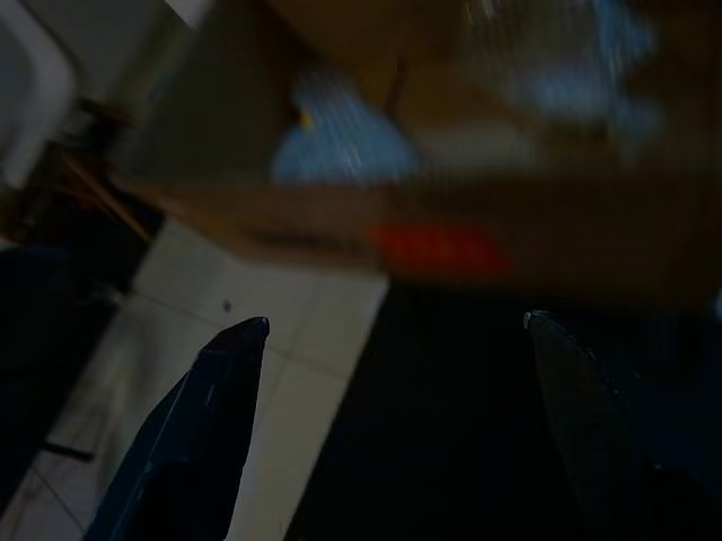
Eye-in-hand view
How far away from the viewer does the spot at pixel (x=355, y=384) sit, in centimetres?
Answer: About 80.5 cm
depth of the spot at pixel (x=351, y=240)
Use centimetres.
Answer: About 31.9 cm
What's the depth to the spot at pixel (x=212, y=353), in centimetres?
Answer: About 8.4 cm
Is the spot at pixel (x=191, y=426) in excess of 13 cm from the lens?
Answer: No
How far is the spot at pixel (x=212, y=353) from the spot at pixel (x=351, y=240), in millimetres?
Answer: About 238 mm
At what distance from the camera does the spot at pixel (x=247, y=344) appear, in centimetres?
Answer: About 9.1 cm
